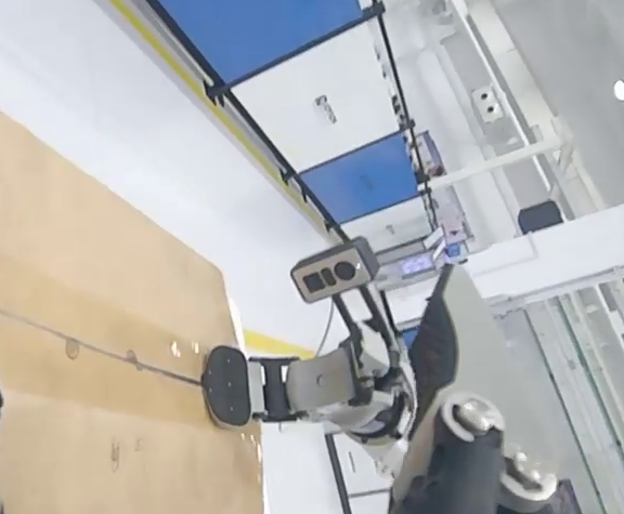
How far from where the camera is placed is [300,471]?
2.669 metres

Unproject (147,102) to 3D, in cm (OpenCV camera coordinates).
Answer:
(-74.0, -72.2, 228.3)

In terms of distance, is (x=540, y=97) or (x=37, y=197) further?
(x=540, y=97)

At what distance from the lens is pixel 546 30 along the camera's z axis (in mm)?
6477

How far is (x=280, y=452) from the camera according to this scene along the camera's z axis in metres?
2.513

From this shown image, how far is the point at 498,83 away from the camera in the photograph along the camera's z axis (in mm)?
6504

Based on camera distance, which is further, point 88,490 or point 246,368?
point 246,368

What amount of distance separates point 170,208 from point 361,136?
7.379ft

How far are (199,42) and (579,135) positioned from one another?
4.910 m

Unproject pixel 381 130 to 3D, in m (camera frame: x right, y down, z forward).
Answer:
(0.511, -0.955, 4.087)

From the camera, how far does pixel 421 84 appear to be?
658.2 cm

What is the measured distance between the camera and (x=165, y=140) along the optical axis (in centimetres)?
234.5

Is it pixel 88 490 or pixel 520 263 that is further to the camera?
pixel 520 263

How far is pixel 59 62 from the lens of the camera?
166.3 cm

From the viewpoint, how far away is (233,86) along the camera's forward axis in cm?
317.4

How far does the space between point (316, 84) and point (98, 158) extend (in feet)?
6.542

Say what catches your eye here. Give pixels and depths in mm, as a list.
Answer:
- box [3,278]: 211 mm

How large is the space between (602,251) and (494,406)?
5.875 meters
